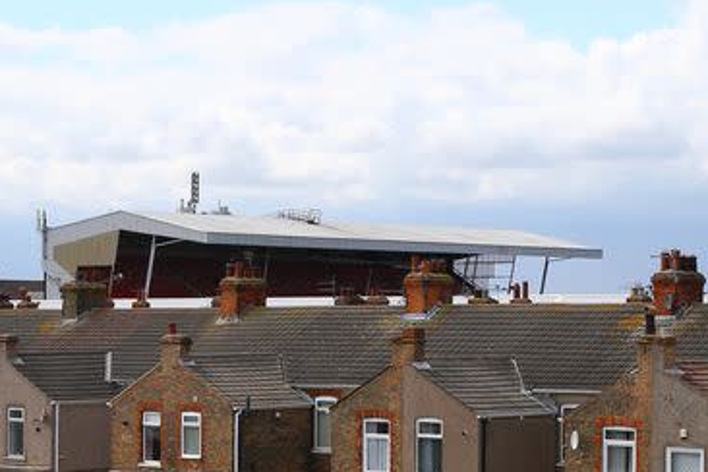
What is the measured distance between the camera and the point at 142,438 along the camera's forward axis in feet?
182

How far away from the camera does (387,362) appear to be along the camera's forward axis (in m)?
55.1

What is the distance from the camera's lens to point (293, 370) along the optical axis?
56943mm

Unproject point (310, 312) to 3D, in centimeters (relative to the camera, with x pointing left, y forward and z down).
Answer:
(136, 6204, 240)

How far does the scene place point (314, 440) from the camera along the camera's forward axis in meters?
55.1

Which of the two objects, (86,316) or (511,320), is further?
(86,316)

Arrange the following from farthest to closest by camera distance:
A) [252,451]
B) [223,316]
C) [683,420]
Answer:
[223,316] → [252,451] → [683,420]

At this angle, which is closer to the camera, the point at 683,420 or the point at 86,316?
the point at 683,420

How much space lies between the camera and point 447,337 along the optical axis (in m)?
56.3

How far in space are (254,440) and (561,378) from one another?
8527 millimetres

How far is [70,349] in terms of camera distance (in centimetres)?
6399

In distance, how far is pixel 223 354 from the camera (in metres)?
60.0

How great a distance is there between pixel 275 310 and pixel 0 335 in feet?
29.2

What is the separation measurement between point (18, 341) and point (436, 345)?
16.3 metres

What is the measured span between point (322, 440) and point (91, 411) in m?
7.78

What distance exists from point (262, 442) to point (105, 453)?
23.5 ft

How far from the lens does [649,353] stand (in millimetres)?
45617

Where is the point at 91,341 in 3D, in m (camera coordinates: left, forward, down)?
(8.76, 65.94, 3.52)

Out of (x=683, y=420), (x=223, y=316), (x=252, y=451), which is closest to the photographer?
(x=683, y=420)

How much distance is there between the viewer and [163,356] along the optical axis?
55.2 m

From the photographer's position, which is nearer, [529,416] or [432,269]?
[529,416]

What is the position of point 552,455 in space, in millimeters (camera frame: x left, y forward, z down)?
(-4994, 49742, 5526)

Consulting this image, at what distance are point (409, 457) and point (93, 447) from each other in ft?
42.6
